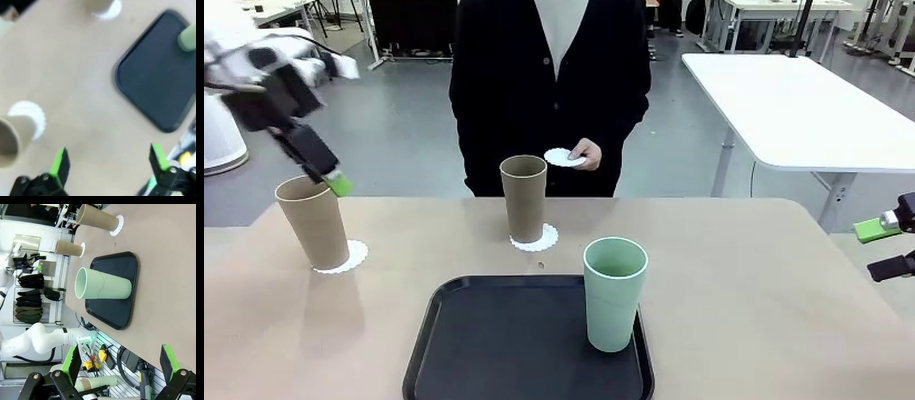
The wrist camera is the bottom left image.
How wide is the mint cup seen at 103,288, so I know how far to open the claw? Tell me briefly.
Width-wise, the mint cup seen at 103,288 comes in at 7 cm.

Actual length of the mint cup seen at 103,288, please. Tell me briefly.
The longest measurement of the mint cup seen at 103,288 is around 17 cm.

